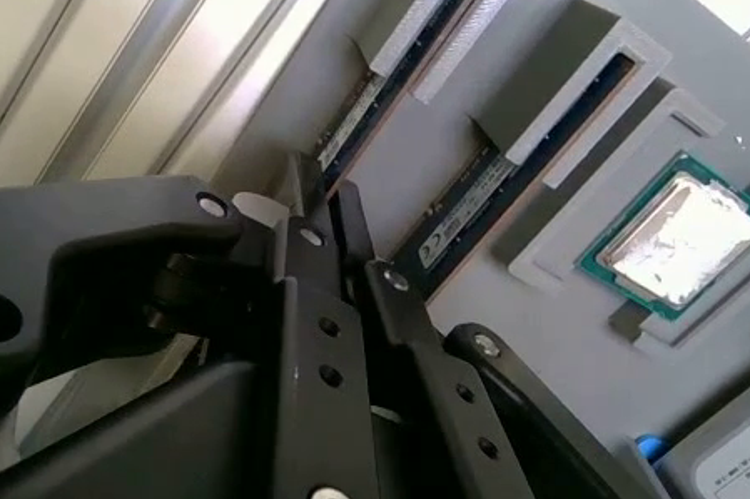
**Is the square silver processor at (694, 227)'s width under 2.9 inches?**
yep

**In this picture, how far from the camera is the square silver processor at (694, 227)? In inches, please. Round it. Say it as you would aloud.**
six inches

